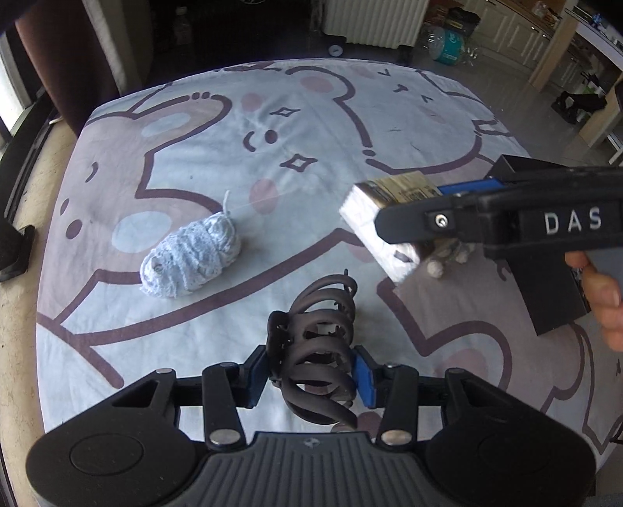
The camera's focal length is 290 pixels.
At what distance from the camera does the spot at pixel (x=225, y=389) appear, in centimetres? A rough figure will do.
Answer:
roughly 8 centimetres
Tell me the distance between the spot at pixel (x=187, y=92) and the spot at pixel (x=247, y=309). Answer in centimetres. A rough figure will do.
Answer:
roughly 33 centimetres
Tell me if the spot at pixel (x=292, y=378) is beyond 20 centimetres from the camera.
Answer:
no
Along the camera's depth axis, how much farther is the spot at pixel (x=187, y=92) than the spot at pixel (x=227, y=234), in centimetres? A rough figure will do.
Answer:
roughly 12 centimetres
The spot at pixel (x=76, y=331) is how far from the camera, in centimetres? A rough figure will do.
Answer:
roughly 19 centimetres
